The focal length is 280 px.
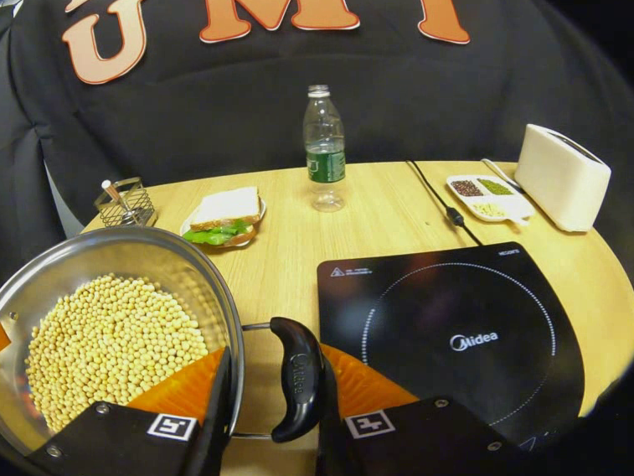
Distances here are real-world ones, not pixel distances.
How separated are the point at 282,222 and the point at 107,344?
32.9cm

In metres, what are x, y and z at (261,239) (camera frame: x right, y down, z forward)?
(-0.084, 0.002, 0.404)

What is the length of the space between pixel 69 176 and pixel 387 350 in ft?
3.08

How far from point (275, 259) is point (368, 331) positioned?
0.20 meters

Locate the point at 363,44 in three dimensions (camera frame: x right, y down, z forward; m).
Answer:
(0.129, -0.470, 0.435)

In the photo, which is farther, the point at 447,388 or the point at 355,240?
the point at 355,240

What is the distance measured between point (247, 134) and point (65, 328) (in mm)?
575

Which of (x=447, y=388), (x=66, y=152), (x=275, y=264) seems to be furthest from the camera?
(x=66, y=152)

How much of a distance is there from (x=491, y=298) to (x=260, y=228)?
34.9 cm

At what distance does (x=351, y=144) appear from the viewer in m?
0.60

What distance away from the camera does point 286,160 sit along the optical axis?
631mm

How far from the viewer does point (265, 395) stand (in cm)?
20.1

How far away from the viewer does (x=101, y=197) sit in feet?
1.20

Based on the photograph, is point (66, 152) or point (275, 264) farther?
point (66, 152)

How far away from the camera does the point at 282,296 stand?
311 millimetres

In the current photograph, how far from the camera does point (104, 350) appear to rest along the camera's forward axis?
0.16 meters

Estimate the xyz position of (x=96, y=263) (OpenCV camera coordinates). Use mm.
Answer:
(-227, 33, 210)

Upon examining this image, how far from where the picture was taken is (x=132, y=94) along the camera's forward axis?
455 mm

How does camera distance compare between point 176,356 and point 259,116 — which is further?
point 259,116

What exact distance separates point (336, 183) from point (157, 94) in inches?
19.74

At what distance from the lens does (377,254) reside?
1.169 feet

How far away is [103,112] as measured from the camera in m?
0.47

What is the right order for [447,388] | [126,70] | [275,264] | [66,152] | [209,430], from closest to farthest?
[209,430] → [447,388] → [275,264] → [126,70] → [66,152]
